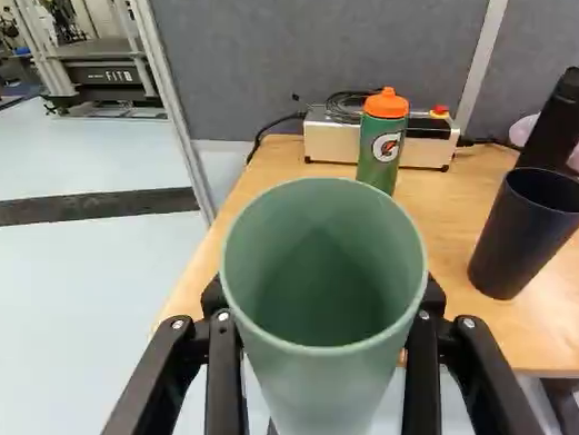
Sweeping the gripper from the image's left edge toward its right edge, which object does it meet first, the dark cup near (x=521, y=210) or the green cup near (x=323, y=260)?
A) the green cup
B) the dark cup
A
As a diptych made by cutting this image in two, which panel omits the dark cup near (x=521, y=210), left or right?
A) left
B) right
A
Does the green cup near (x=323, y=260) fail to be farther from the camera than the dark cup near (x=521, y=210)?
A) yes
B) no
A
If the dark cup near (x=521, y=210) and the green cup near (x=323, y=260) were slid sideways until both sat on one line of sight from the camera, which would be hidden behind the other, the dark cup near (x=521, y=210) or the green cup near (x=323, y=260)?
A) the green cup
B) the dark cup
B
